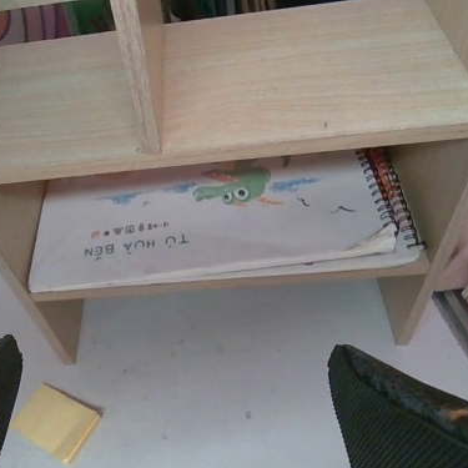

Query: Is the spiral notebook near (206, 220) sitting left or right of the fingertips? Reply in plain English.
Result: It's right for the spiral notebook near (206, 220).
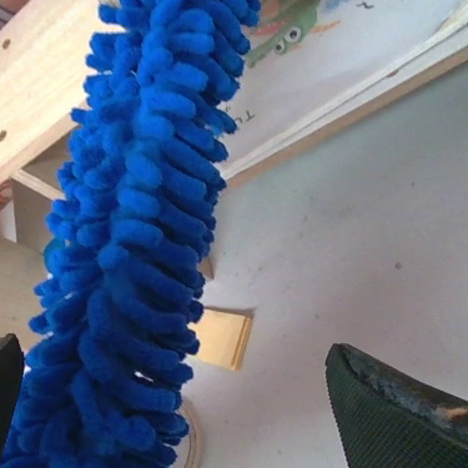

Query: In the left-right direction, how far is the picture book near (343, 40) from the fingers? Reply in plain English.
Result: I'd say 10.7 cm to the right.
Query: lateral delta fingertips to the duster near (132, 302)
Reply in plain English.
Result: About 1.5 cm to the left, I think.
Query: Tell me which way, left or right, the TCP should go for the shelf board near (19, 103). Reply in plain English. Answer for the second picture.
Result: The shelf board near (19, 103)? left.
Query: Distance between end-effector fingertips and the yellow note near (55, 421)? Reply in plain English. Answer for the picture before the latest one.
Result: Around 34.5 cm, I'd say.
